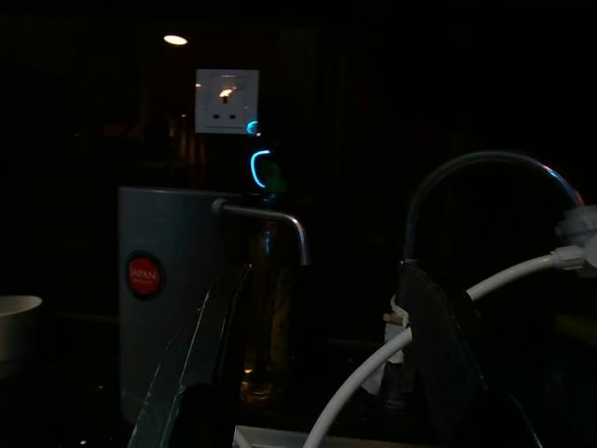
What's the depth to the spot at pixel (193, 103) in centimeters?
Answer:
Its depth is about 49.0 centimeters.
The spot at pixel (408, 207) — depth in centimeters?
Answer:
Roughly 42.1 centimeters from the viewpoint.
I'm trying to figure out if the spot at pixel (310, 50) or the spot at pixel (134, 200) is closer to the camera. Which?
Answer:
The spot at pixel (134, 200) is in front.
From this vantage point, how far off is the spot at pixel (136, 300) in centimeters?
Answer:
About 35.9 centimeters from the camera.
